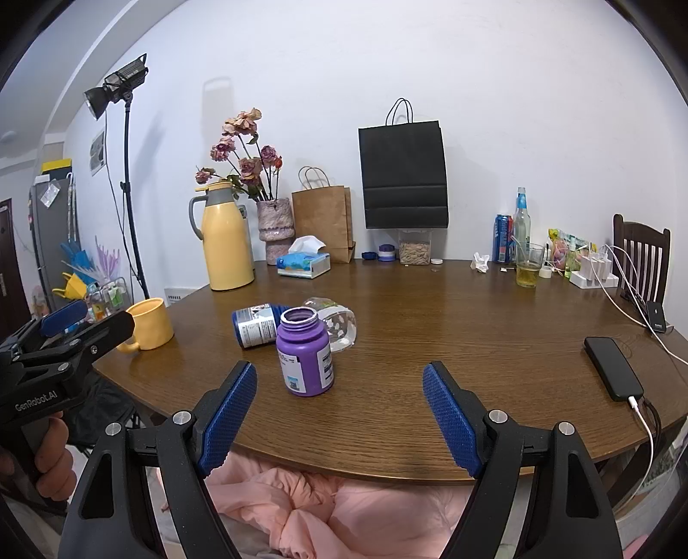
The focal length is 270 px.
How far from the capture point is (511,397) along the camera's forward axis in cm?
24.8

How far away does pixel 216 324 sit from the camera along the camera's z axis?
502mm

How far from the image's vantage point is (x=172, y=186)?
106.6 cm

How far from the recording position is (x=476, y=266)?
0.69 meters

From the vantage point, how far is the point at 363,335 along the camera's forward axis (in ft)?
1.41

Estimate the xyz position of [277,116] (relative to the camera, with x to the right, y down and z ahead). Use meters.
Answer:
(-0.237, -0.667, 0.825)

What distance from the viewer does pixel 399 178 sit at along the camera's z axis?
27.43 inches

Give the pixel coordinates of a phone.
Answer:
(613, 368)

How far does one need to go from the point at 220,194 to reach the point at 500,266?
2.870ft

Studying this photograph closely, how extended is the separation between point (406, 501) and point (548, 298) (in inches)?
21.22

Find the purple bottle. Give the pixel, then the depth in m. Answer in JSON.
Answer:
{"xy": [305, 351], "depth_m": 0.276}

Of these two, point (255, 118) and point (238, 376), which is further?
point (255, 118)

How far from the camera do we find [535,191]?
0.67 metres

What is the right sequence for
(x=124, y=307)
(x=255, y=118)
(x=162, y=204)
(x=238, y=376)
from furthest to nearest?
(x=124, y=307)
(x=162, y=204)
(x=255, y=118)
(x=238, y=376)

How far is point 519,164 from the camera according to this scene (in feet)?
2.14

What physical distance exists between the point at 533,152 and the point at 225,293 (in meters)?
1.08

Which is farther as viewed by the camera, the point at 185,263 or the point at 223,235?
the point at 185,263

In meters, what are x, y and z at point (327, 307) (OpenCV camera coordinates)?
(-0.019, 0.023, 0.394)

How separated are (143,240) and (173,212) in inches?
14.97
